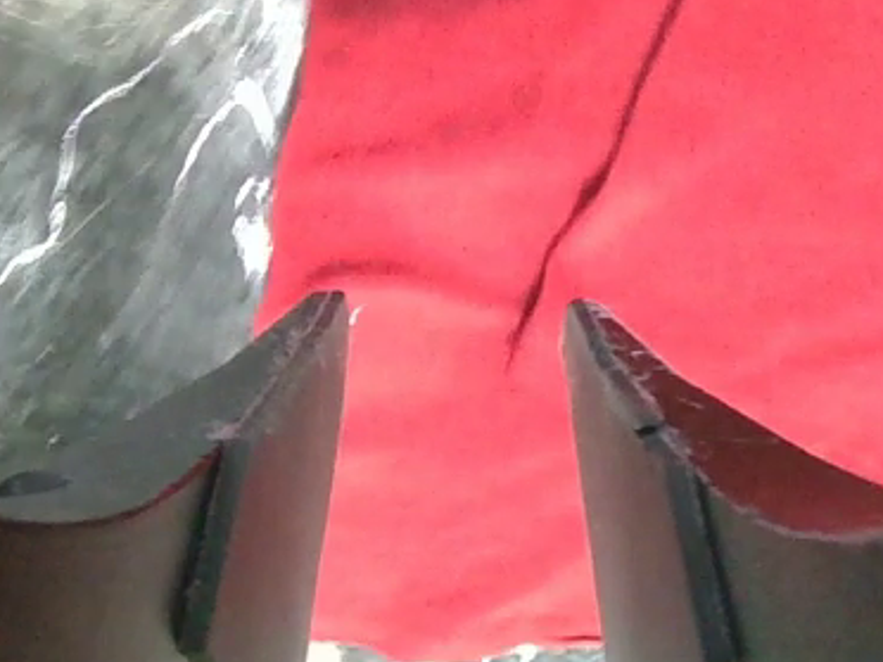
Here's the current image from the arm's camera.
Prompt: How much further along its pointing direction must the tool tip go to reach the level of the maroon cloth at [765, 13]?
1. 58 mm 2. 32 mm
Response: 1

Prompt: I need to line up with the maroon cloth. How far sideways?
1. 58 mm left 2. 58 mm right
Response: 2

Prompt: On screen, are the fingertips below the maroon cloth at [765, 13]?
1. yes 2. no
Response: 1

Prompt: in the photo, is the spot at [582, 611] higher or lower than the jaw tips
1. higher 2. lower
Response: 2

